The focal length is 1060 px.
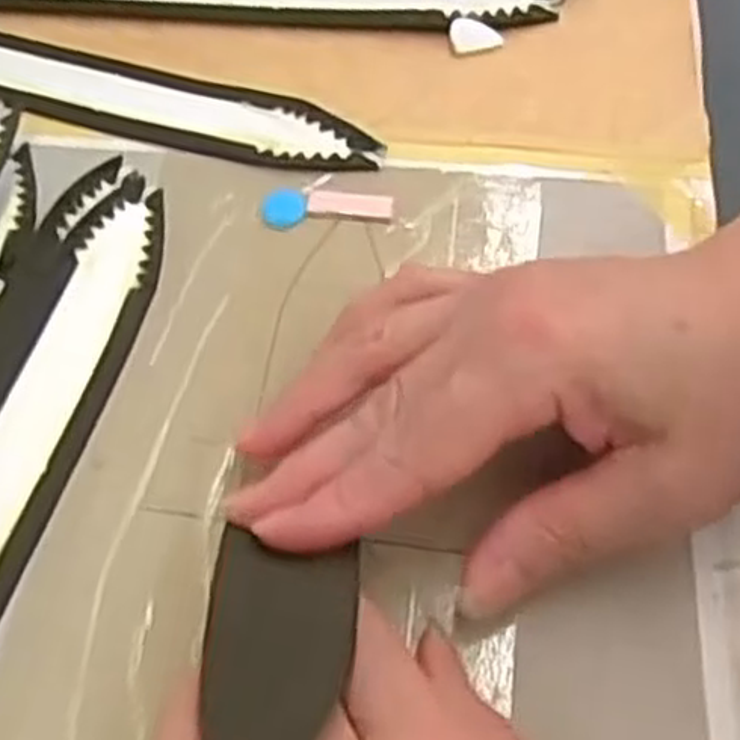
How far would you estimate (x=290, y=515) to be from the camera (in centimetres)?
28.0

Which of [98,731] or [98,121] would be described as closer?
[98,731]

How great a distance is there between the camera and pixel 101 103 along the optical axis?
40.0 centimetres

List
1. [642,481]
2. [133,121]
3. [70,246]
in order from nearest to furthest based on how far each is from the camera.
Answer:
[642,481], [70,246], [133,121]

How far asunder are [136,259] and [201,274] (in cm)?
2.3

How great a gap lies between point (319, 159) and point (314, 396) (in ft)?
0.37

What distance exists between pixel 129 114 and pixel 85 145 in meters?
0.02

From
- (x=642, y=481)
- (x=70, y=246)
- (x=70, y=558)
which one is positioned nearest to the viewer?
(x=642, y=481)

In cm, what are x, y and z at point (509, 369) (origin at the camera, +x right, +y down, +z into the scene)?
(3.3, -0.1, 26.2)

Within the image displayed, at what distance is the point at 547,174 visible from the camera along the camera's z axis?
14.93 inches

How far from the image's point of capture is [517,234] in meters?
0.36

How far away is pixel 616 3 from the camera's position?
427 millimetres

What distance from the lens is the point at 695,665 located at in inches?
11.47

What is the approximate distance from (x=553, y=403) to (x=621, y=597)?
0.07m

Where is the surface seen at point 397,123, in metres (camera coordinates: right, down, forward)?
(0.011, -0.093, 0.393)

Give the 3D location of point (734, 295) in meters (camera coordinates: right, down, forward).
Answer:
(0.091, -0.020, 0.276)

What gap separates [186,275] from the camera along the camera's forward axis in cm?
35.8

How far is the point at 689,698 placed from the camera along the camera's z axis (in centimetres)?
28.9

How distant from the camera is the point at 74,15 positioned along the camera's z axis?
1.390 feet

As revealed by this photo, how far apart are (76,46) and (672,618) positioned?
30.3cm

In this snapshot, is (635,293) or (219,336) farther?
(219,336)

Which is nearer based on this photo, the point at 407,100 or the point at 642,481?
the point at 642,481

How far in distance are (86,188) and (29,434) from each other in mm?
92
